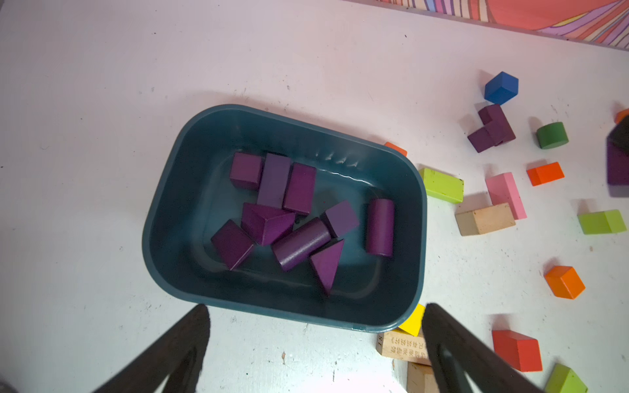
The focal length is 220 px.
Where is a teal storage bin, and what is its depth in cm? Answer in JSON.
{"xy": [408, 272], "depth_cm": 21.9}
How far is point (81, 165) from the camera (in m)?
0.23
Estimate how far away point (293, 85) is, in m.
0.30
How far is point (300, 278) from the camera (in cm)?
24.2
